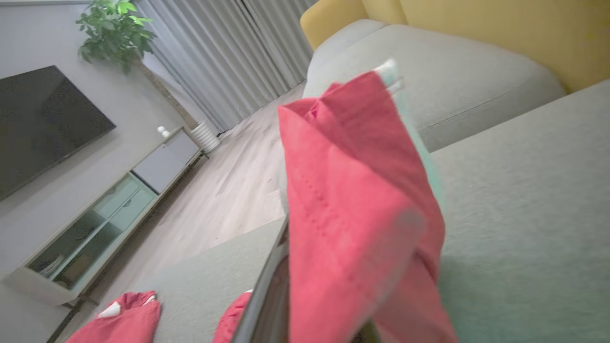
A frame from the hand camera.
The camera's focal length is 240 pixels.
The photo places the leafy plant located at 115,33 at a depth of 2.4 metres.
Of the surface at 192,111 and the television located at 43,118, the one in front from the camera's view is the television located at 43,118.
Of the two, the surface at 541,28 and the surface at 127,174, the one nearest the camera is the surface at 541,28.
